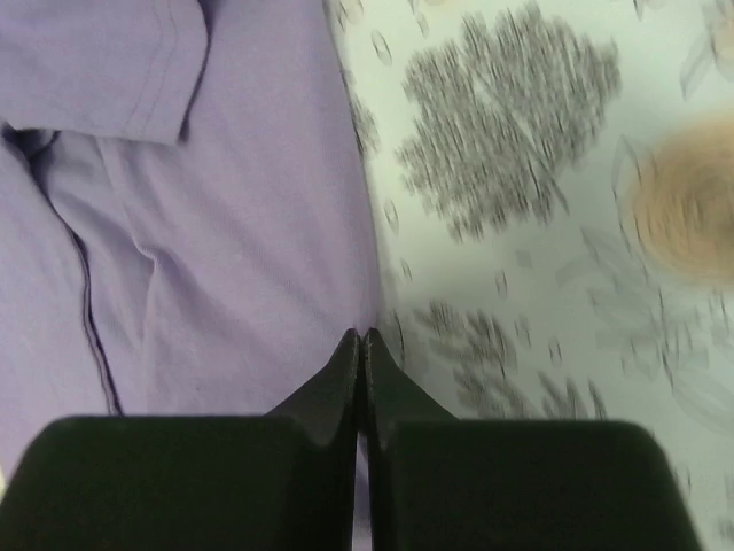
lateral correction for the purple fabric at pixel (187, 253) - Left
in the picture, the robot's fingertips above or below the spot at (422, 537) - Above
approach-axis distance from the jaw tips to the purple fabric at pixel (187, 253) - 3.8 centimetres
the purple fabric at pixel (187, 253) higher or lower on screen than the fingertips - Higher
